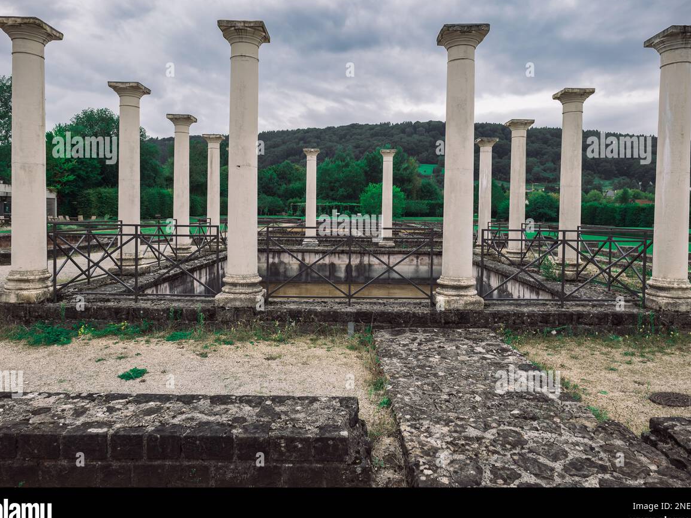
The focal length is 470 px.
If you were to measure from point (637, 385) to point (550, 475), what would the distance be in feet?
10.9

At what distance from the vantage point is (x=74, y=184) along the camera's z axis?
161ft

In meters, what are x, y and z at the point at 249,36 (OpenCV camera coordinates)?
(-1.72, -3.99, 8.35)

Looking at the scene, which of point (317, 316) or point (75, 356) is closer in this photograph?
point (75, 356)

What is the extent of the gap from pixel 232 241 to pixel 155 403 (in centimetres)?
479

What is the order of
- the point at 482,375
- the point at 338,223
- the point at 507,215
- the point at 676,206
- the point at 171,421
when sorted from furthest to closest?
the point at 507,215 → the point at 338,223 → the point at 676,206 → the point at 482,375 → the point at 171,421

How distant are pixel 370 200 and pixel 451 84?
36307 mm

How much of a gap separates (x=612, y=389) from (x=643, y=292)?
3.71 metres

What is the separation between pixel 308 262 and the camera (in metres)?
18.9

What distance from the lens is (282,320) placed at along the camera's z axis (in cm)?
821

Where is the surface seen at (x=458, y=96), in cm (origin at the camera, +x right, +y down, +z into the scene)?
(195, -281, 798)

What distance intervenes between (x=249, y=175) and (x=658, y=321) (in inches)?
300

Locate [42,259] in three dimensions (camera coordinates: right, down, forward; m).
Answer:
(-5.68, 0.00, 8.81)

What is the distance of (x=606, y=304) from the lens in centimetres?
865

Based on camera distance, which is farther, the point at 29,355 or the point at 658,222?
the point at 658,222

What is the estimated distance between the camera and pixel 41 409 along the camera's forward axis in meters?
3.93

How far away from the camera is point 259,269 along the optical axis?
1920cm

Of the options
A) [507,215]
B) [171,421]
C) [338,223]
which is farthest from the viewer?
[507,215]

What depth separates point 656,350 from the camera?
284 inches

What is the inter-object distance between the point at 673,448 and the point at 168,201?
53760mm

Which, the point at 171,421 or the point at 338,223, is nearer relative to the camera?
the point at 171,421

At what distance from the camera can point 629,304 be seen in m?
8.68

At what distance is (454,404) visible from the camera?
4589mm
